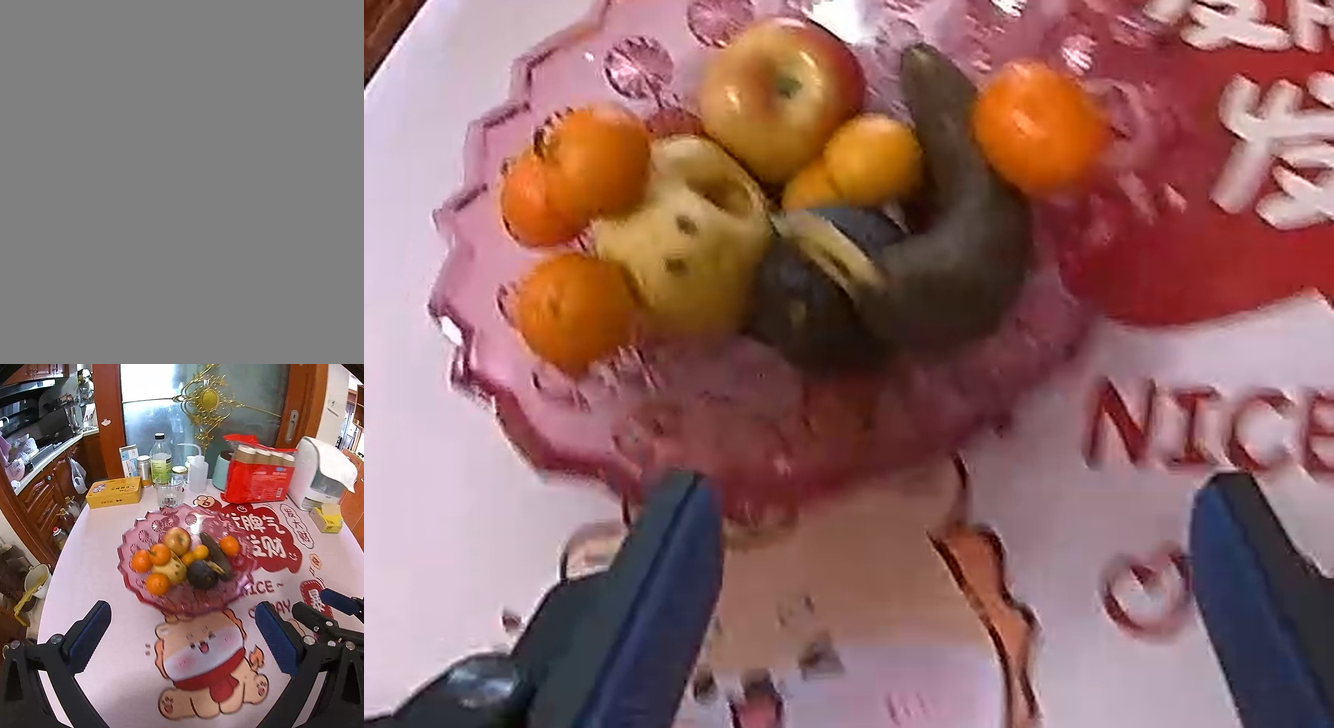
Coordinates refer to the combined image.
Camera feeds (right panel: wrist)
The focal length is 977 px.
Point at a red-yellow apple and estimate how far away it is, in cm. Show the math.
Pixel: (781, 91)
Endpoints: (725, 150), (832, 33)
Apparent size = sqrt((832 - 725)^2 + (150 - 33)^2) = 159 px
Actual size ≈ 6.0 cm
Distance from the camera = focal length * actual size / apparent size = 977 * 6.0 / 159 = 36.9 cm
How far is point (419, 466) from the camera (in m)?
0.354
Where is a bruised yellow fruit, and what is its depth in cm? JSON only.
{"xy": [699, 239], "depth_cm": 31.5}
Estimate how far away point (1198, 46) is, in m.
0.409
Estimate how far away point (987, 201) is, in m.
0.312
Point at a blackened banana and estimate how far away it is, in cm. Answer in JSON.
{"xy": [954, 222], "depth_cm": 30.1}
